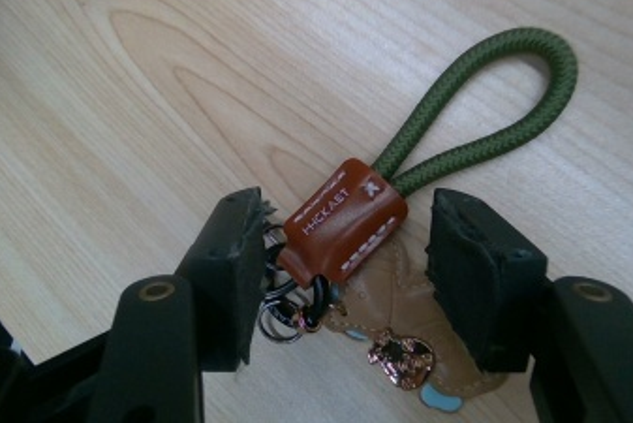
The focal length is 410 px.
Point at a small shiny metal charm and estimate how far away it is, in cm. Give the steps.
Pixel: (402, 354)
Opposite edges: (378, 334), (425, 378)
Size in pixels = sqrt((425 - 378)**2 + (378 - 334)**2) = 64 px
Real size ~ 1.8 cm
Distance from the camera = focal length * real size / size in pixels = 410 * 1.8 / 64 = 11.5 cm
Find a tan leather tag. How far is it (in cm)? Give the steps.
Pixel: (346, 219)
Opposite edges: (291, 274), (384, 181)
Size in pixels = sqrt((384 - 291)**2 + (274 - 181)**2) = 132 px
Real size ~ 3.8 cm
Distance from the camera = focal length * real size / size in pixels = 410 * 3.8 / 132 = 11.8 cm
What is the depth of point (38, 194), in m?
0.163
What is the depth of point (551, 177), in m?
0.118
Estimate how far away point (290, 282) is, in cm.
12.6
